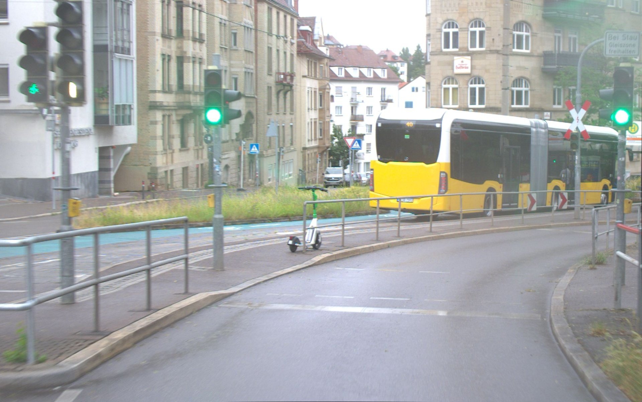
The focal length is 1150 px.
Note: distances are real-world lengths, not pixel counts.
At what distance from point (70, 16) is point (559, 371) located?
4389cm

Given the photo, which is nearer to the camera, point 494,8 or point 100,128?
point 100,128

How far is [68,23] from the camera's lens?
4937cm

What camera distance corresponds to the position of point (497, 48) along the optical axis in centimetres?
6698

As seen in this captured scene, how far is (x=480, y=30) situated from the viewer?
67.4 meters

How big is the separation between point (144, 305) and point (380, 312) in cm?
260

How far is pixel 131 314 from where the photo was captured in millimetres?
11167

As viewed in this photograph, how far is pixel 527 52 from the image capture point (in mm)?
68652

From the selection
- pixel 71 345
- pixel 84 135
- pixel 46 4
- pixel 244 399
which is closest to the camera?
pixel 244 399

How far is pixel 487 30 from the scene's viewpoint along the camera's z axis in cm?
6733

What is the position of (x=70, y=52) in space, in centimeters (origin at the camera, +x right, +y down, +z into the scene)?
(-1069, -615, 4924)

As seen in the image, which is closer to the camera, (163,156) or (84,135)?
(84,135)

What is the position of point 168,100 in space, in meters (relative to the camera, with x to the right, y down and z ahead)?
(-8.46, -5.35, 64.24)

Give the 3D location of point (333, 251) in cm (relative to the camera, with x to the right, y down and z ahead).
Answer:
(26, 98, 2082)

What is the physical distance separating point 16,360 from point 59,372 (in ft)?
1.03

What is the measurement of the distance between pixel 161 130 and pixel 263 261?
46.8m

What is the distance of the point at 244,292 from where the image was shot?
48.2ft

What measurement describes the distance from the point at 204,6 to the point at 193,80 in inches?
192

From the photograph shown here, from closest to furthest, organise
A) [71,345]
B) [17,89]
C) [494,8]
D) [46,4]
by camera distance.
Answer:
[71,345], [46,4], [17,89], [494,8]

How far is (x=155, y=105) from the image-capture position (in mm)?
64188

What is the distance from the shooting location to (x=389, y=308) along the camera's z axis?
42.7ft

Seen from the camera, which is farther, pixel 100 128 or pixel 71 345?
pixel 100 128

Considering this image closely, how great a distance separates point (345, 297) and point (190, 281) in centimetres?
251
